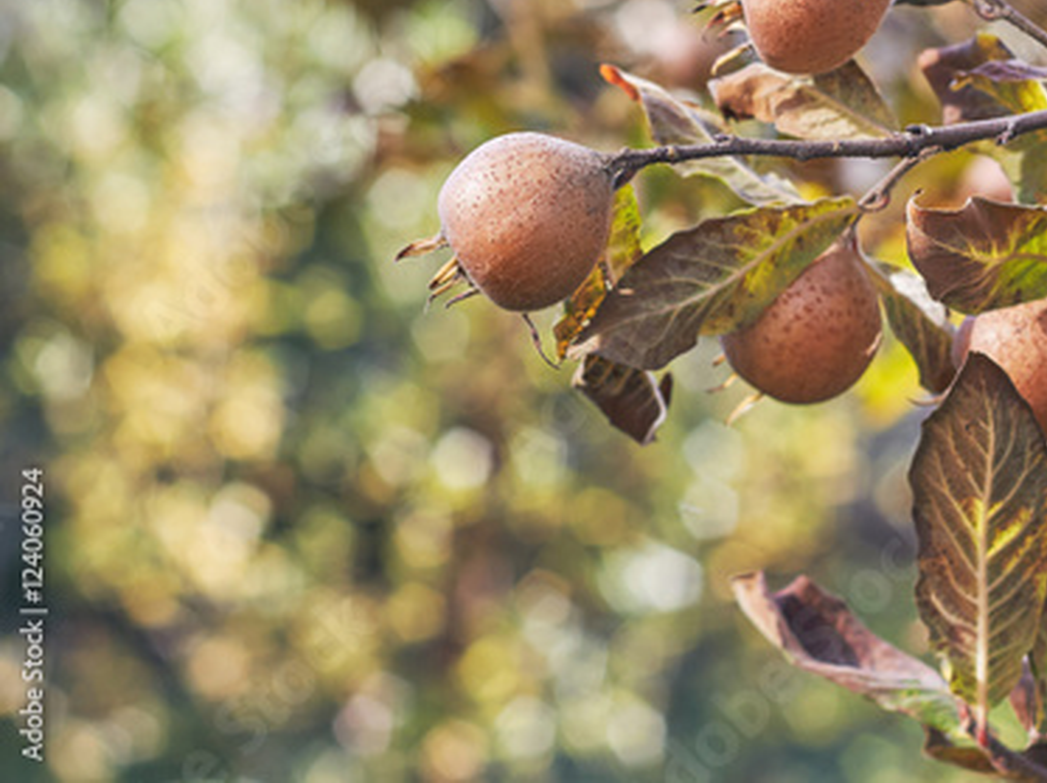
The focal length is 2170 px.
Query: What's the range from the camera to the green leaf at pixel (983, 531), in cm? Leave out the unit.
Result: 46.2
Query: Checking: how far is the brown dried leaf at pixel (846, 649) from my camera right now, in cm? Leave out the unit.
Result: 51.9
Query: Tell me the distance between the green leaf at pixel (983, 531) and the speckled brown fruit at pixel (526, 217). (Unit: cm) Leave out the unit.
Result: 12.2
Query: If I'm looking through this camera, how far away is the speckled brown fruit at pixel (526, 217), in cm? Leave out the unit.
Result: 41.8
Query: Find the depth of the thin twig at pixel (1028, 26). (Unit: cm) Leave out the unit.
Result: 44.0
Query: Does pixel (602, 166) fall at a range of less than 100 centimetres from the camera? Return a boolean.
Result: True
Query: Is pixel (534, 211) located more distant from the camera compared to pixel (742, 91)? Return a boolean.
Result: False
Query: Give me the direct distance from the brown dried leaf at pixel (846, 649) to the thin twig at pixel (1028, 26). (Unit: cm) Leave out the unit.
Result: 16.3
